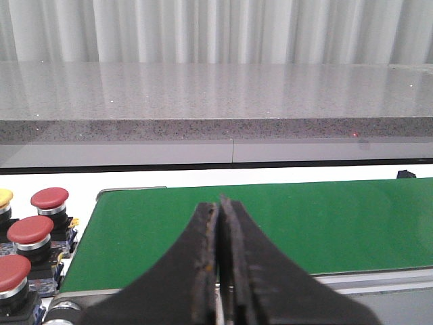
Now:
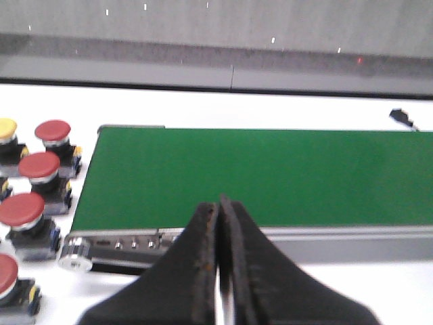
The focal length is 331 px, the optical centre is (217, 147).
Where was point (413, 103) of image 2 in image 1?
[416, 166]
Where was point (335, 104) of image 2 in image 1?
[339, 169]
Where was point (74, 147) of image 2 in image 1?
[71, 218]
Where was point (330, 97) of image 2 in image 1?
[333, 164]
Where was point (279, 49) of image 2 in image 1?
[274, 118]
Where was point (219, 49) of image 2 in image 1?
[218, 122]
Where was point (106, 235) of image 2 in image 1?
[99, 294]
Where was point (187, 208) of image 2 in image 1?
hidden
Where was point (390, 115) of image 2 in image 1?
[398, 176]
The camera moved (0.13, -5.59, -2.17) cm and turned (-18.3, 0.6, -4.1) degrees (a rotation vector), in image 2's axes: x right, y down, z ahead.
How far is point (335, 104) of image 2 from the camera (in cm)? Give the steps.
Same point in image 1: (339, 169)
Lens distortion: small
With the camera's turn undone = (339, 169) rotated by (18.3, -0.6, 4.1) degrees = (340, 71)
Shift in y = 71 - 104 = -33 px
Pixels from centre = 71 - 147 = -76 px
Depth = (focal length * move down - pixels from centre * move ahead) / shift = (331 * (-5.59) - (-76) * (-2.17)) / (-33) = (-1850.29 - 164.92) / (-33) = -2015.21 / (-33) = 61.1 cm
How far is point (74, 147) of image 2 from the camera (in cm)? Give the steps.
Same point in image 1: (71, 218)
Lens distortion: small
With the camera's turn undone = (71, 218) rotated by (18.3, -0.6, 4.1) degrees = (68, 101)
Shift in y = 101 - 147 = -46 px
Pixels from centre = 101 - 147 = -46 px
Depth = (focal length * move down - pixels from centre * move ahead) / shift = (331 * (-5.59) - (-46) * (-2.17)) / (-46) = (-1850.29 - 99.82) / (-46) = -1950.11 / (-46) = 42.4 cm
